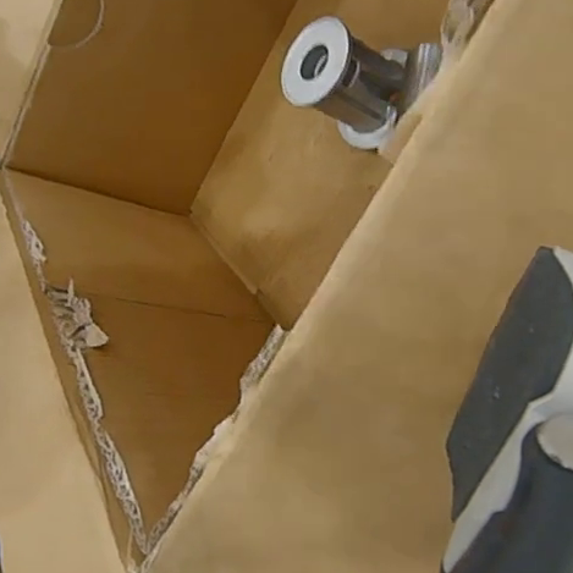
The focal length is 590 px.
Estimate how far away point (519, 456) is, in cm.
7.4
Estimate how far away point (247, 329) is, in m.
0.35
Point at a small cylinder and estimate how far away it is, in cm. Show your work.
Location: (330, 73)
Edges: (288, 50), (397, 95)
Apparent size = sqrt((397 - 288)^2 + (95 - 50)^2) = 118 px
True size ≈ 6.1 cm
Distance = focal length * true size / apparent size = 590 * 6.1 / 118 = 30.5 cm
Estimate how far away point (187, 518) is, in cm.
15.9
